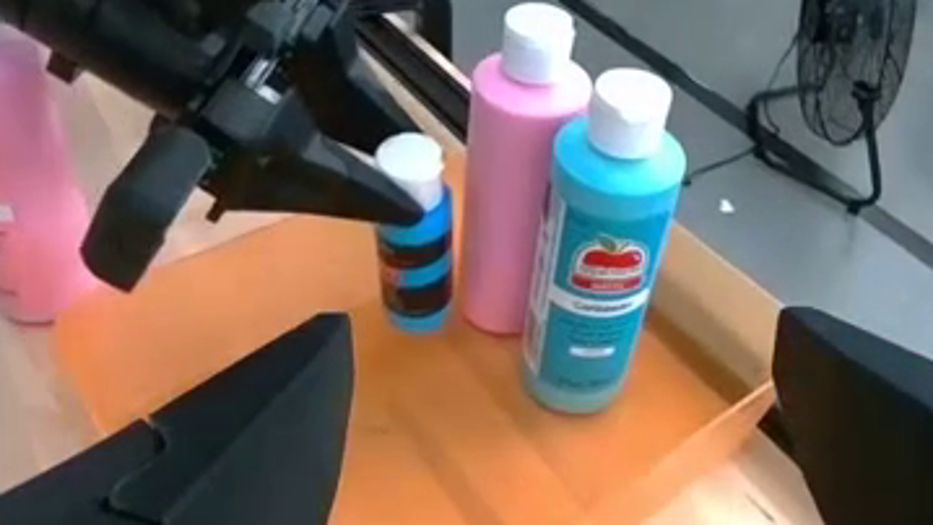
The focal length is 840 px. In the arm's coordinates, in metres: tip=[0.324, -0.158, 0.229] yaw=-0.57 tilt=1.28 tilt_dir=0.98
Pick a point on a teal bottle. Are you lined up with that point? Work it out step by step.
Teal bottle: pixel (619, 154)
Spot straight below the gripper: below the image
Offset right in the image ~ 0.037 m
Offset up in the image ~ 0.171 m
Image right, in the arm's axes = (cos(yaw), sin(yaw)) = (cos(-0.57), sin(-0.57)) = (0.842, -0.540)
Image up, in the arm's axes = (-sin(yaw), cos(yaw)) = (0.540, 0.842)
Move = offset right * image right + offset up * image up = 0.037 * (0.842, -0.540) + 0.171 * (0.540, 0.842) = (0.123, 0.124) m
Target = tip + move = (0.324, -0.158) + (0.123, 0.124) = (0.447, -0.034) m
Length of the move = sqrt(0.123**2 + 0.124**2) = 0.175 m
Lined up (within 0.02 m)? 0.175 >= 0.02, so no
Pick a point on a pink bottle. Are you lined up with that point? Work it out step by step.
Pink bottle: pixel (531, 87)
Spot straight below the gripper: below the image
Offset right in the image ~ 0.007 m
Offset up in the image ~ 0.213 m
Image right, in the arm's axes = (cos(yaw), sin(yaw)) = (cos(-0.57), sin(-0.57)) = (0.842, -0.540)
Image up, in the arm's axes = (-sin(yaw), cos(yaw)) = (0.540, 0.842)
Move = offset right * image right + offset up * image up = 0.007 * (0.842, -0.540) + 0.213 * (0.540, 0.842) = (0.121, 0.176) m
Target = tip + move = (0.324, -0.158) + (0.121, 0.176) = (0.445, 0.018) m
Length of the move = sqrt(0.121**2 + 0.176**2) = 0.214 m
Lined up (within 0.02 m)? 0.214 >= 0.02, so no
